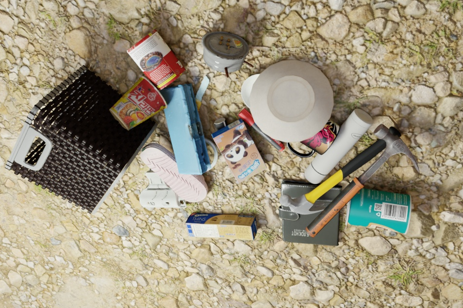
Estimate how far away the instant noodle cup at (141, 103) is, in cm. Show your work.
Edges: (119, 123), (157, 89)
Real span across the view ~ 12.4 cm
Span in pixels = sqrt((157 - 119)**2 + (123 - 89)**2) = 51 px
Focal length ~ 450 px
Depth = focal length * real span / span in pixels = 450 * 12.4 / 51 = 109.4 cm
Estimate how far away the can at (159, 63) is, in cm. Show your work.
Edges: (140, 39), (172, 82)
Real span across the view ~ 12.7 cm
Span in pixels = sqrt((172 - 140)**2 + (82 - 39)**2) = 54 px
Depth = focal length * real span / span in pixels = 450 * 12.7 / 54 = 105.8 cm
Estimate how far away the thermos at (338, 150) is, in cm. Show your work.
Edges: (367, 112), (309, 182)
Real span across the view ~ 22.0 cm
Span in pixels = sqrt((367 - 309)**2 + (182 - 112)**2) = 91 px
Depth = focal length * real span / span in pixels = 450 * 22.0 / 91 = 108.8 cm
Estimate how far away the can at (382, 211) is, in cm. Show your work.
Edges: (347, 204), (410, 215)
Real span across the view ~ 15.9 cm
Span in pixels = sqrt((410 - 347)**2 + (215 - 204)**2) = 64 px
Depth = focal length * real span / span in pixels = 450 * 15.9 / 64 = 111.8 cm
